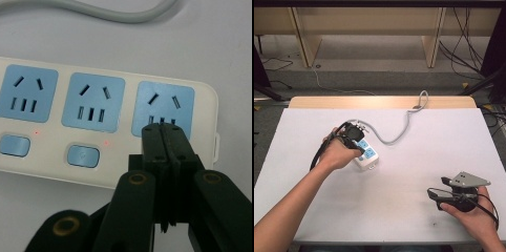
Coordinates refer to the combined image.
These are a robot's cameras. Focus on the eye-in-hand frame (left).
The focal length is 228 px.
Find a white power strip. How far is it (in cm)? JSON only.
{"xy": [77, 121], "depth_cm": 13.5}
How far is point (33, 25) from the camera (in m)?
0.18
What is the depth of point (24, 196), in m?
0.16
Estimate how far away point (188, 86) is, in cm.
13.8
